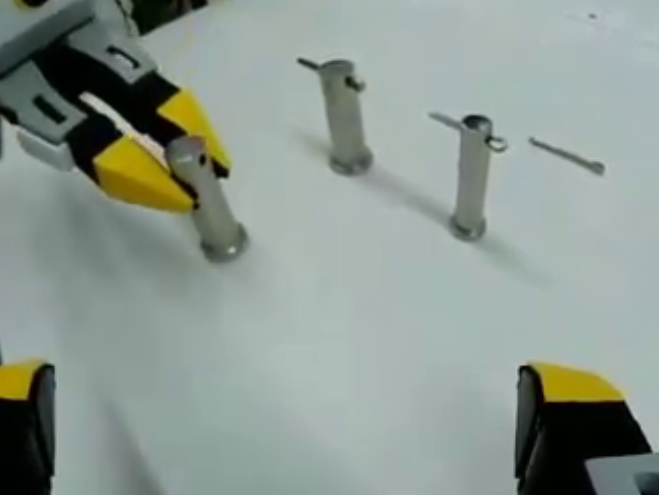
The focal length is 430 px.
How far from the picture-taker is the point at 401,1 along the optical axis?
434 millimetres

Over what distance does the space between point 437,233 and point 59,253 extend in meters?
0.23

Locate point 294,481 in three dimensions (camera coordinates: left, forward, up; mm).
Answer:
(10, 144, -89)

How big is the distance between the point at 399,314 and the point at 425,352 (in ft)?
0.07

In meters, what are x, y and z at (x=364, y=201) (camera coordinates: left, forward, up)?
(-0.020, 0.234, 0.025)

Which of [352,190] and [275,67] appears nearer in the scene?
[352,190]

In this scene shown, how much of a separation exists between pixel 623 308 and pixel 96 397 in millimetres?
245

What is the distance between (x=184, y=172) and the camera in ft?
0.56

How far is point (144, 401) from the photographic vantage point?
171 mm

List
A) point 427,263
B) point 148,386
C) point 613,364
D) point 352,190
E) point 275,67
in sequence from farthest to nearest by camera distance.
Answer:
1. point 275,67
2. point 352,190
3. point 427,263
4. point 148,386
5. point 613,364

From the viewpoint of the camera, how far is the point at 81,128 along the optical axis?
166 millimetres

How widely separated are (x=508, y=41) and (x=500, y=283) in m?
0.26

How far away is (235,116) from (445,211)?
0.599 feet

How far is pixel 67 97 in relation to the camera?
17.9 centimetres

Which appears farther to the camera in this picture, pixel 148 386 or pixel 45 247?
pixel 45 247

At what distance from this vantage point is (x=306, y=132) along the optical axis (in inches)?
11.20

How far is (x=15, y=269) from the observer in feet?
0.77

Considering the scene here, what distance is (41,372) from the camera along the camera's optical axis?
0.08 metres

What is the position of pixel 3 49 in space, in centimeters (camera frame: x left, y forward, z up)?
(15.7, 14.6, 9.1)

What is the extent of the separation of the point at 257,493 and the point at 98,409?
0.09 metres

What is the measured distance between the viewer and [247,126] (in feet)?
0.99

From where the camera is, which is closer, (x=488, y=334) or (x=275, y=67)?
(x=488, y=334)

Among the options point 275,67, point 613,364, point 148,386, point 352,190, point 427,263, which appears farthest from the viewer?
point 275,67
